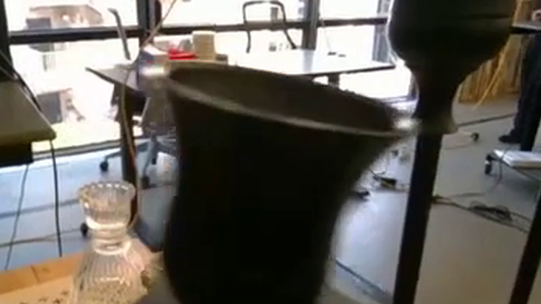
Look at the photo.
Which way, up or down in the wrist camera picture, should the jaws move so they point straight at the black candle stick holder @ (268, 189)?
Up.
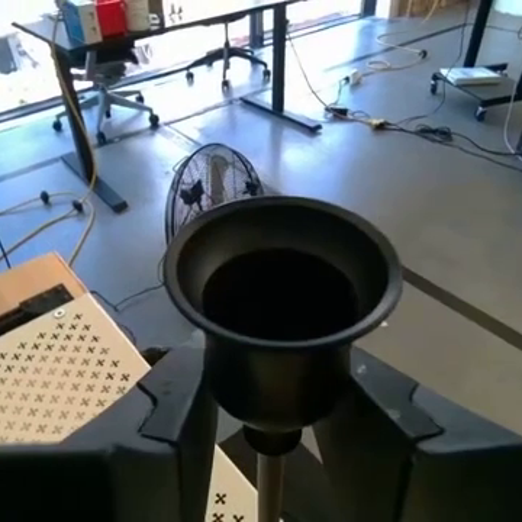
Which way, up or down in the wrist camera picture, should the jaws move so they point straight at the cup @ (280, 283)?
Up.
